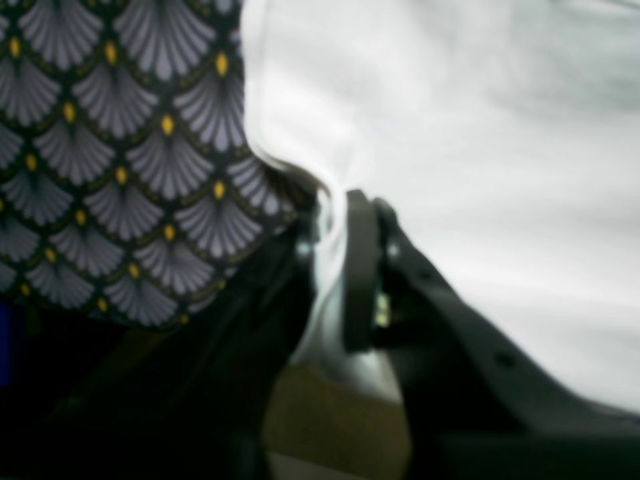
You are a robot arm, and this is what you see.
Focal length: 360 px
The depth of the point at (281, 121) is 11.1 cm.
The depth of the point at (266, 55) is 10.8 cm.
Checking the point at (261, 93) against the point at (418, 276), the one with less depth is the point at (418, 276).
